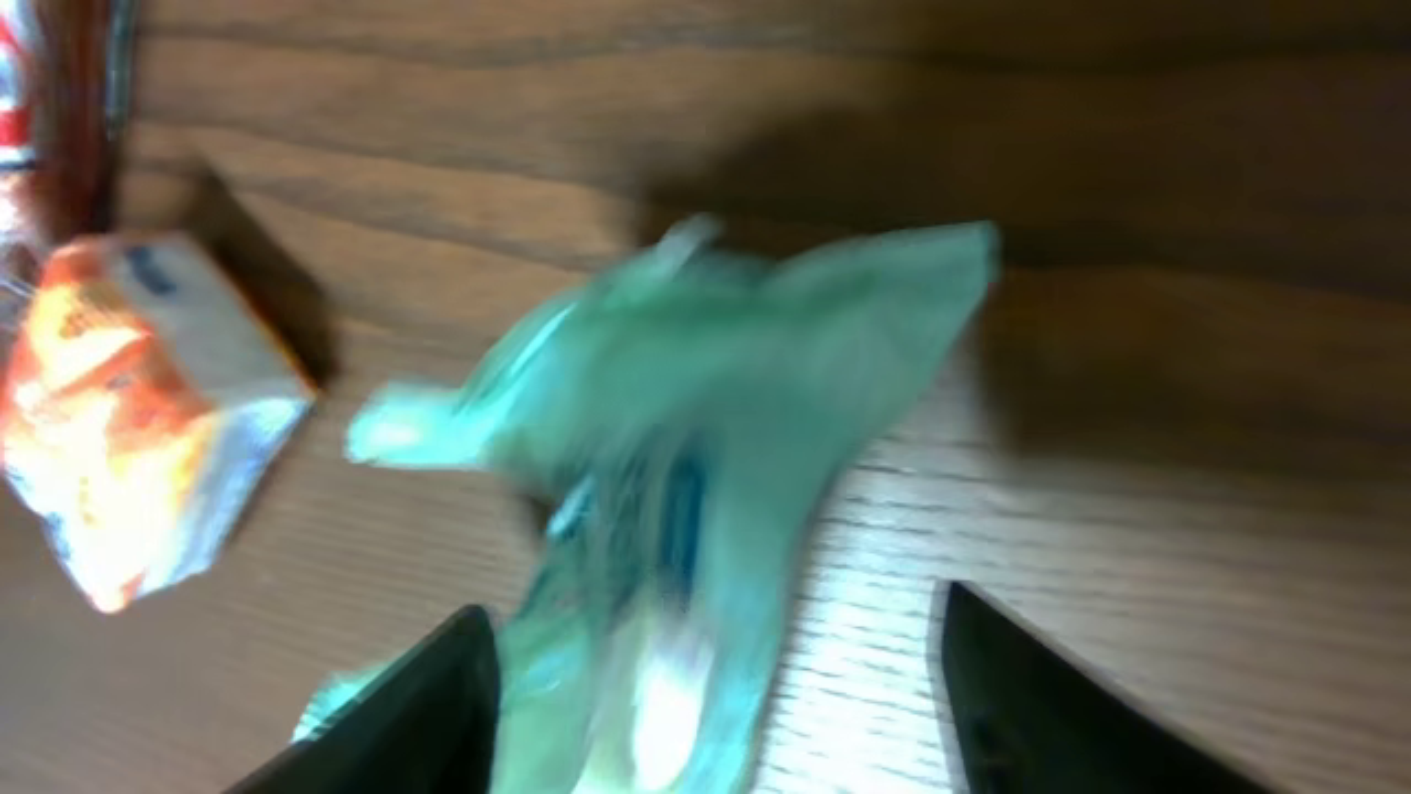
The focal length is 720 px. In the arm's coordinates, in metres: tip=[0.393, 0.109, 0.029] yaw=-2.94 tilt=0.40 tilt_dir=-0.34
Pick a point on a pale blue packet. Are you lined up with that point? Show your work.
Pale blue packet: at (673, 400)
Going straight down, the gripper lands at: (765, 550)
Error right in the image ≈ -0.015 m
Error up in the image ≈ 0.028 m
Image right, in the arm's axes = (cos(yaw), sin(yaw)) = (cos(-2.94), sin(-2.94)) = (-0.980, -0.200)
Image up, in the arm's axes = (-sin(yaw), cos(yaw)) = (0.200, -0.980)
Move = error right * image right + error up * image up = -0.015 * (-0.980, -0.200) + 0.028 * (0.200, -0.980) = (0.020, -0.024) m
Target = tip + move = (0.393, 0.109) + (0.020, -0.024) = (0.413, 0.085) m
Length of the move = sqrt(0.020^2 + (-0.024)^2) = 0.031 m
Lined up (within 0.02 m)? 0.031 >= 0.02, so no
